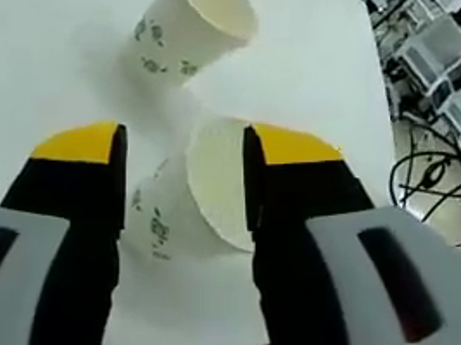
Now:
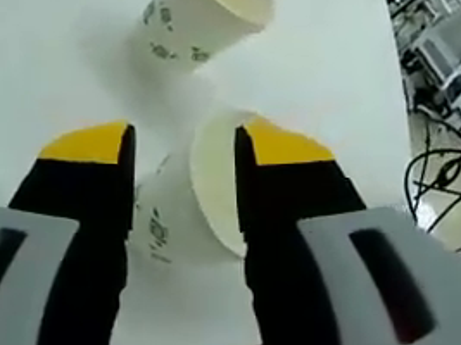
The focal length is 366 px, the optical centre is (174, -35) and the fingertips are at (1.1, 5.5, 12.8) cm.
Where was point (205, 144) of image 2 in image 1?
[202, 148]
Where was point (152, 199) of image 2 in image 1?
[153, 199]
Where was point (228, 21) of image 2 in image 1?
[215, 36]
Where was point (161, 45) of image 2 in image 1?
[152, 60]
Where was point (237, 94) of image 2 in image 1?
[225, 104]
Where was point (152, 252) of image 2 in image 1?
[154, 250]
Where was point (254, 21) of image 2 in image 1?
[239, 36]
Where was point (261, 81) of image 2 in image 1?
[246, 94]
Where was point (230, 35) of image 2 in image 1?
[217, 49]
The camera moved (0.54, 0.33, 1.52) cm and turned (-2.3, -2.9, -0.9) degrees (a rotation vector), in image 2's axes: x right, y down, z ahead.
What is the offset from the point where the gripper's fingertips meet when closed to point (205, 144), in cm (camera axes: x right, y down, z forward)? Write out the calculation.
In image 1: (202, 148)
Lens distortion: too large to triangulate
Depth by eye ~ 13.0 cm
Right of the camera ~ 1.2 cm
Down from the camera ~ 7.0 cm
Offset = (right, down, depth) - fingertips = (1.2, 7.0, 13.0) - (1.1, 5.5, 12.8) = (0.1, 1.5, 0.2) cm
Between the fingers? maybe
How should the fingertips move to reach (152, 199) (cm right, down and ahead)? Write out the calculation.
In image 1: (153, 199)
Lens distortion: too large to triangulate
Depth by eye ~ 13.6 cm
Right of the camera ~ -0.9 cm
Down from the camera ~ 10.2 cm
Offset = (right, down, depth) - fingertips = (-0.9, 10.2, 13.6) - (1.1, 5.5, 12.8) = (-2.0, 4.7, 0.8) cm
Between the fingers? no
